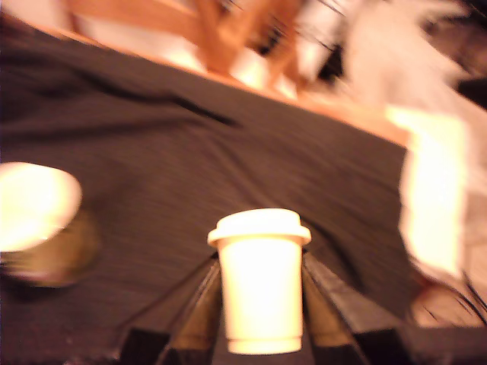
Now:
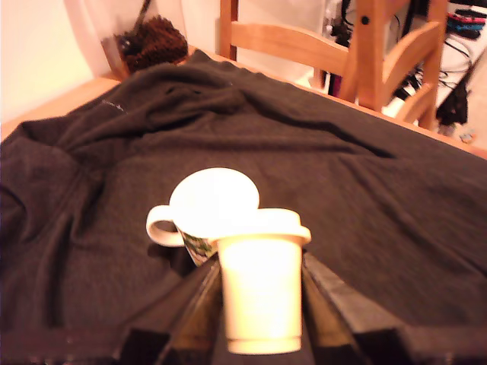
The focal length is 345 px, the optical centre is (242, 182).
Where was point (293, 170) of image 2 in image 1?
[139, 154]
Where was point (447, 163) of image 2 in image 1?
[292, 125]
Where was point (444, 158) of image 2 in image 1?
[290, 120]
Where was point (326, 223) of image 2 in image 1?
[175, 208]
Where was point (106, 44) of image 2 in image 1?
out of view
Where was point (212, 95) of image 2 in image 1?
[38, 77]
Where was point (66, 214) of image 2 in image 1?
out of view
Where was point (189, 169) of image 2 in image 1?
hidden
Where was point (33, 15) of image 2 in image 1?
out of view
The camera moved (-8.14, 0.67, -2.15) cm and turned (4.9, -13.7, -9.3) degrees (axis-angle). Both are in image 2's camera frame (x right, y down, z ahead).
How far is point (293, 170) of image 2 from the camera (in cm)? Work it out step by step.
Same point in image 1: (139, 154)
Lens distortion: small
With the camera's turn undone = (139, 154) rotated by (-4.9, 13.7, 9.3) degrees = (228, 175)
Parallax in x = 228 - 293 = -65 px
Pixels from centre = 228 - 242 = -14 px
Depth = (focal length · move right - pixels from centre · move ahead) / parallax = (345 · (-8.14) - (-14) · (-2.15)) / (-65) = (-2808.3 - 30.1) / (-65) = -2838.4 / (-65) = 43.7 cm
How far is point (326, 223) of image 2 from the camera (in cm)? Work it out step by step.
Same point in image 1: (175, 208)
Lens distortion: small
With the camera's turn undone = (175, 208) rotated by (-4.9, 13.7, 9.3) degrees = (252, 233)
Parallax in x = 252 - 326 = -74 px
Pixels from centre = 252 - 242 = 10 px
Depth = (focal length · move right - pixels from centre · move ahead) / parallax = (345 · (-8.14) - 10 · (-2.15)) / (-74) = (-2808.3 - (-21.5)) / (-74) = -2786.8 / (-74) = 37.7 cm
